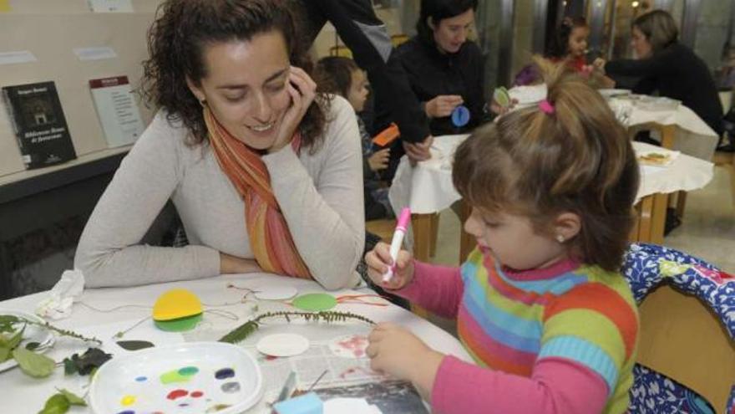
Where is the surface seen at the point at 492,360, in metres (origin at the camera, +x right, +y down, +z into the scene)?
(0.20, 0.24, 0.98)

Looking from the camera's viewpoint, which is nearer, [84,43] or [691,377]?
[691,377]

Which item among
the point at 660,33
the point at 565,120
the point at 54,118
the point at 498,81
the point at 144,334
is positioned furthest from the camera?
the point at 498,81

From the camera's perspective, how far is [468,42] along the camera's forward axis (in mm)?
3100

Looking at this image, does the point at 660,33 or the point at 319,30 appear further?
the point at 660,33

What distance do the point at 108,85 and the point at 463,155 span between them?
1.69m

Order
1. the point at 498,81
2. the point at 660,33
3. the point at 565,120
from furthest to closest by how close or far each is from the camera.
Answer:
the point at 498,81 → the point at 660,33 → the point at 565,120

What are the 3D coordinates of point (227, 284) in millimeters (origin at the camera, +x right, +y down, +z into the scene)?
(-272, 151, 1205)

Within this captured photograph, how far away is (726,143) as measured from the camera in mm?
4020

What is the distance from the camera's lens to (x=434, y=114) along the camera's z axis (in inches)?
113

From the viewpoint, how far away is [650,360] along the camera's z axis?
1.01 metres

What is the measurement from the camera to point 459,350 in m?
0.94

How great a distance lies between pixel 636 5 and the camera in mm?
5820

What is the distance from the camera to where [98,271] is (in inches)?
47.0

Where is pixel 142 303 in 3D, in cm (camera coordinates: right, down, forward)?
(-41, 18, 113)

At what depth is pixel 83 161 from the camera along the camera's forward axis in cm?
210

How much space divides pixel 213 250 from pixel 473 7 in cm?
202

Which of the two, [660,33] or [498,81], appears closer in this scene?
[660,33]

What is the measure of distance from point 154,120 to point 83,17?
1079 millimetres

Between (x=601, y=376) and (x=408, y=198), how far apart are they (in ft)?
5.80

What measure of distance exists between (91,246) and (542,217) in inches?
33.7

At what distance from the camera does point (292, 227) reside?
1.21 metres

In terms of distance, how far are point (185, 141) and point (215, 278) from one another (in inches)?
11.3
